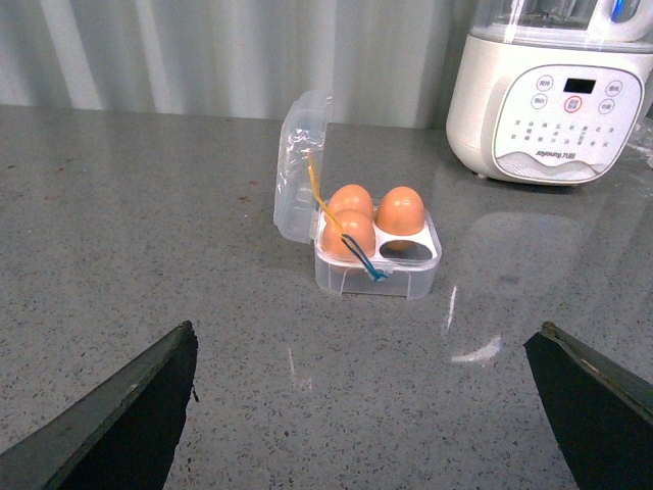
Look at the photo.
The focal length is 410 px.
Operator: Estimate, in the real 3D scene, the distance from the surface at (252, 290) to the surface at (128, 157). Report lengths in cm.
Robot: Approximately 35.2 centimeters
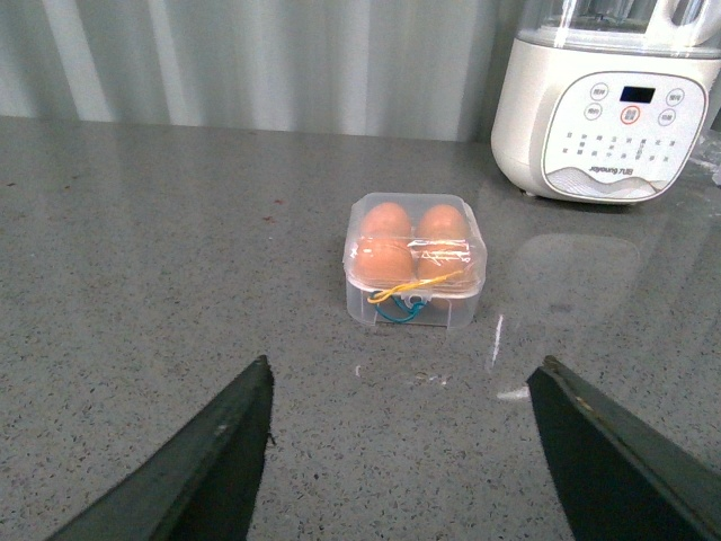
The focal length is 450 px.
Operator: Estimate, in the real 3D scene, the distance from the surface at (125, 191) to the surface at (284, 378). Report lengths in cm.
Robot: Approximately 35.6 centimeters
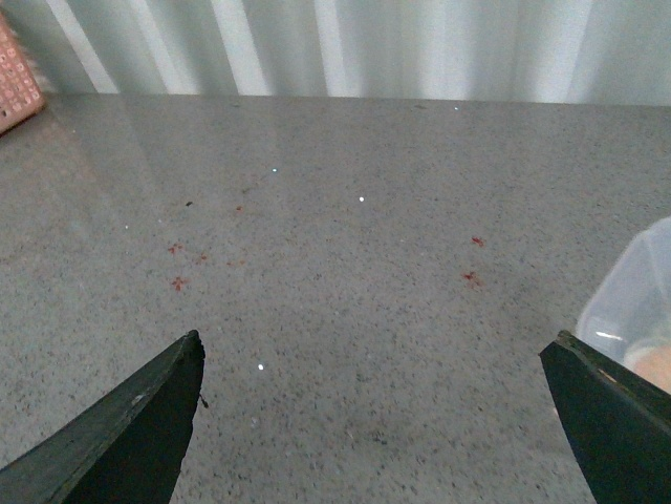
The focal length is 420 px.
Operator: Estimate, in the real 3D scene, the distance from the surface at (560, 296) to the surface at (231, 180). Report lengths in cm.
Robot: Approximately 36.8 centimeters
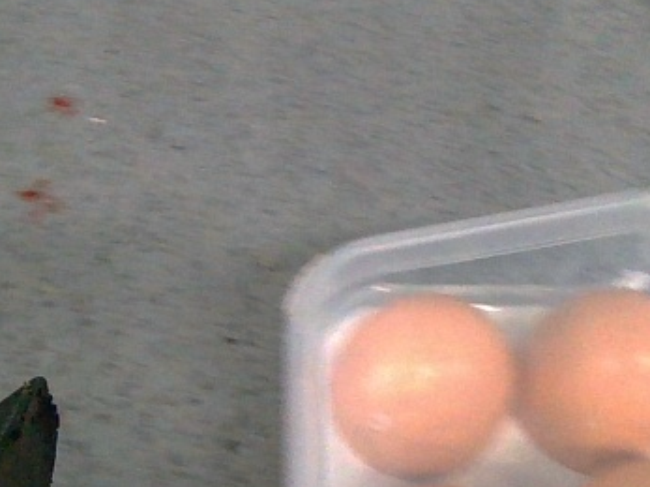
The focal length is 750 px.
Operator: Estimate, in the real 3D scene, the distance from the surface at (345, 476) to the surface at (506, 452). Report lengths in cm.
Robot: Approximately 3.9 centimeters
